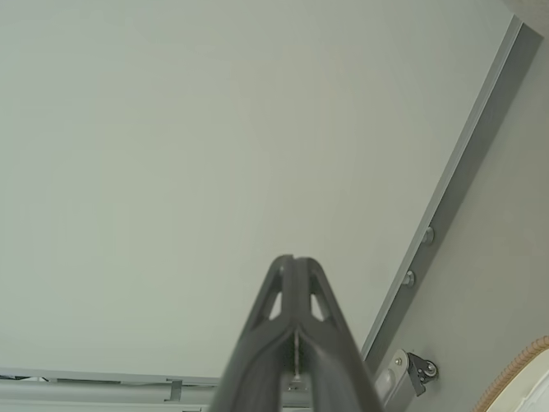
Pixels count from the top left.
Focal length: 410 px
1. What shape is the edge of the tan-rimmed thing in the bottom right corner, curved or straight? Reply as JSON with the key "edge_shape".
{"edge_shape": "curved"}
2. farther from camera: the surface at (259, 189) or the surface at (66, 62)? Answer in a sentence.
The surface at (259, 189) is deeper.
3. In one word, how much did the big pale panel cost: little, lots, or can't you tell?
Unknown
4. Could you check which is nearer to the camera, the spot at pixel (522, 368) or the surface at (385, 37)? Answer in a sentence.
The spot at pixel (522, 368) is nearer.
5. In terms of distance to the camera, which is greater: the surface at (532, 386) or the surface at (410, 81)? Answer in a sentence.
The surface at (410, 81) sits farther back.
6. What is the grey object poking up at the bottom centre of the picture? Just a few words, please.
The gripper's finger or jaw
7. Measure the straight-line distance from the spot at pixel (522, 368) to the surface at (482, 51). (in centimeters) Tell me briefly.
~45.2 cm
